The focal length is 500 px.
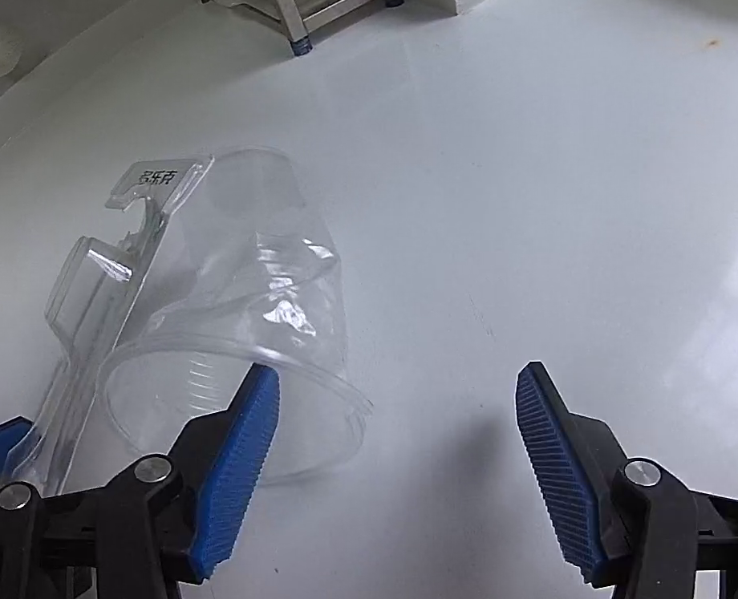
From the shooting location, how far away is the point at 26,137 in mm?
345

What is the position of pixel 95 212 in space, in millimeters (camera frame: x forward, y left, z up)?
(241, 152, 45)

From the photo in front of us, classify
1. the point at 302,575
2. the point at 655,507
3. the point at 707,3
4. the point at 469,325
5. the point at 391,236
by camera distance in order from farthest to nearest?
the point at 707,3 → the point at 391,236 → the point at 469,325 → the point at 302,575 → the point at 655,507

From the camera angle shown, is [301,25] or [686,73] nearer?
[686,73]

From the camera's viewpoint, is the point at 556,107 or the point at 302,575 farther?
the point at 556,107

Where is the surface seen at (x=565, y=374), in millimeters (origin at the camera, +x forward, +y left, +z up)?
(134, -56, -22)

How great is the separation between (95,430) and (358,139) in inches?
6.52

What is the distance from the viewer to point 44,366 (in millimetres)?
191

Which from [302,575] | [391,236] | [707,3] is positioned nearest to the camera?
[302,575]

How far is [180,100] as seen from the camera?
28.0 cm

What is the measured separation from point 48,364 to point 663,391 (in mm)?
241

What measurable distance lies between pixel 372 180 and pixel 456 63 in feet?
0.287

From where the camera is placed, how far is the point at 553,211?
0.165 metres

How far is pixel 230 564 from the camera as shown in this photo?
0.129 m

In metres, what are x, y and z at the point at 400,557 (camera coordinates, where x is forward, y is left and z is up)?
(0.120, -0.008, -0.070)

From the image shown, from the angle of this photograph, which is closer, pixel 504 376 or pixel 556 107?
pixel 504 376

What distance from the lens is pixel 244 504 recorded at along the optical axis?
9.0 centimetres

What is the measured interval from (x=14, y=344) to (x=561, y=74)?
30.2 cm

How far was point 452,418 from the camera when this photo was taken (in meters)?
0.137

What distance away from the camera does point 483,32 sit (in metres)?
0.236

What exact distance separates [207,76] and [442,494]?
0.939 feet

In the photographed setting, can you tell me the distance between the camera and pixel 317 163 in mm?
210

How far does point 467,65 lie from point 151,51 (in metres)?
0.284
